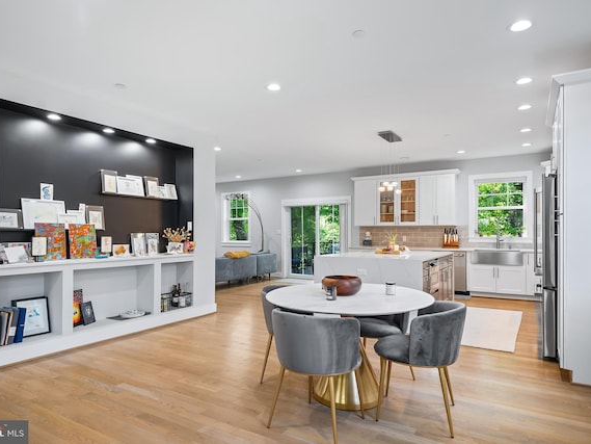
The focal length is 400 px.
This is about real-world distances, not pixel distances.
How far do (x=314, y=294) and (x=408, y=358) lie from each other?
32.8 inches

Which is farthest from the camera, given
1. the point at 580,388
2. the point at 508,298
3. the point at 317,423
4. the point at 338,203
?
the point at 338,203

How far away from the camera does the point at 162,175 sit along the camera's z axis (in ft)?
17.9

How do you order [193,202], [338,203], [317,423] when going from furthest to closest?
[338,203] > [193,202] > [317,423]

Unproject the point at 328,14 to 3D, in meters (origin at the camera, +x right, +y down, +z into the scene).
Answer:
(0.22, -1.36, 2.62)

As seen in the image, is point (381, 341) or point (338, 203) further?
point (338, 203)

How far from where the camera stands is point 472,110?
472 centimetres

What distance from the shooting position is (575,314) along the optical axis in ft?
10.5

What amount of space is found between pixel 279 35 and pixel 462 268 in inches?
233

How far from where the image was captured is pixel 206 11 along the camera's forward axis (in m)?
2.60

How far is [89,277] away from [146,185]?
1.31m

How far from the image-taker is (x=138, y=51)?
124 inches

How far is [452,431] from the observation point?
7.66ft

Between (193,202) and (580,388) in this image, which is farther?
(193,202)

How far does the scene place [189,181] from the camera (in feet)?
18.0

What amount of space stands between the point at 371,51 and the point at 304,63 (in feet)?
1.88

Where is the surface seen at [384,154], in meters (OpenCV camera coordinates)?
(1.65, -1.25, 7.39)

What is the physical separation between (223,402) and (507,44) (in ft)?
11.1

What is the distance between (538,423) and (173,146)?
4861 mm

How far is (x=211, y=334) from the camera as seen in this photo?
15.3ft

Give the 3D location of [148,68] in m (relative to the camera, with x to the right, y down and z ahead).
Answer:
(-1.29, -1.35, 3.47)

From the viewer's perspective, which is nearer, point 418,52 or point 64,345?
point 418,52

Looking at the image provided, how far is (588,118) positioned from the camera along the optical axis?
3.15 meters
